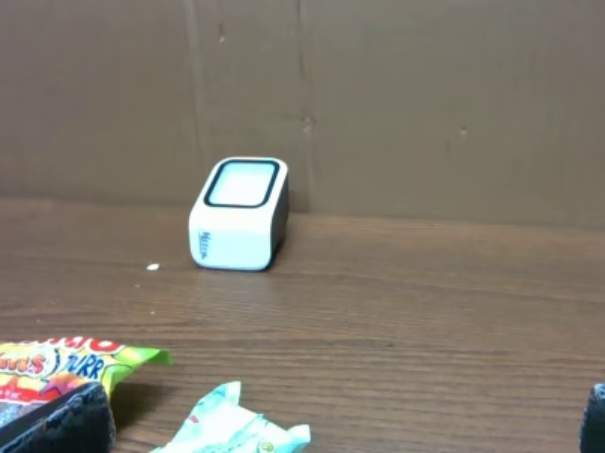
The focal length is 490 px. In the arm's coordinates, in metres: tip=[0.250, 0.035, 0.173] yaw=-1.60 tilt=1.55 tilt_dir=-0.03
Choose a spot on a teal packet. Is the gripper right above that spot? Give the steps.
Teal packet: at (230, 450)
Spot straight below the gripper: below the picture
Offset right in the picture ≈ -0.064 m
Offset up in the picture ≈ 0.113 m
Picture right, in the arm's axes = (cos(yaw), sin(yaw)) = (cos(-1.60), sin(-1.60)) = (-0.029, -1.000)
Picture up, in the arm's axes = (-sin(yaw), cos(yaw)) = (1.000, -0.029)
Move = offset right × picture right + offset up × picture up = -0.064 × (-0.029, -1.000) + 0.113 × (1.000, -0.029) = (0.115, 0.061) m
New position = tip + move = (0.250, 0.035) + (0.115, 0.061) = (0.365, 0.096) m
Distance to move = √(0.115² + 0.061²) = 0.130 m
Lined up (within 0.02 m)? 0.130 ≥ 0.02, so no
